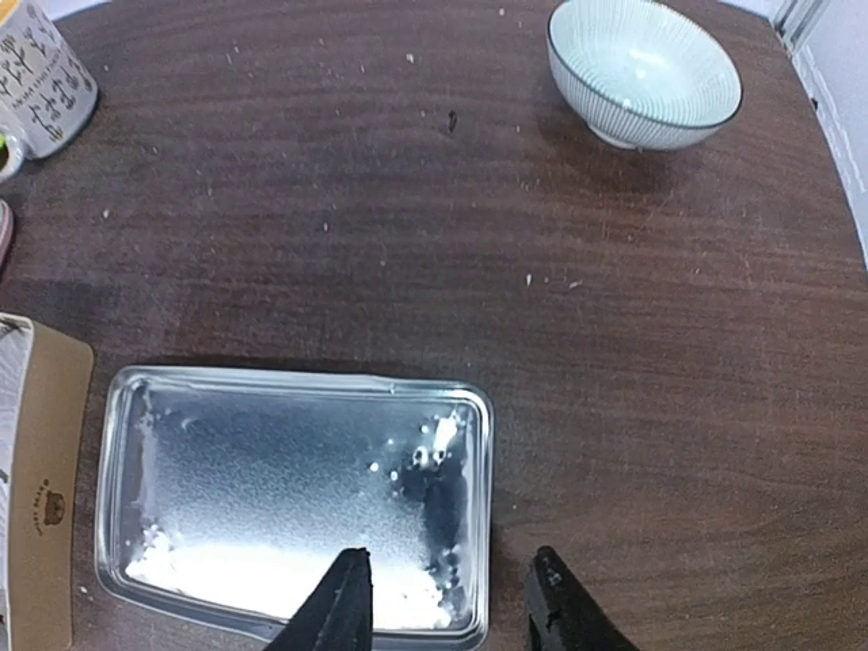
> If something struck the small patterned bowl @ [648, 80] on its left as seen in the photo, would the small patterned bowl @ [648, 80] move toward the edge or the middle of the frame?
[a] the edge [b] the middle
a
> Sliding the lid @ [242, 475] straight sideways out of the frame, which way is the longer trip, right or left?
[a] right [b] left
a
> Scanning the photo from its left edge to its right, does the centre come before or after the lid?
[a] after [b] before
a
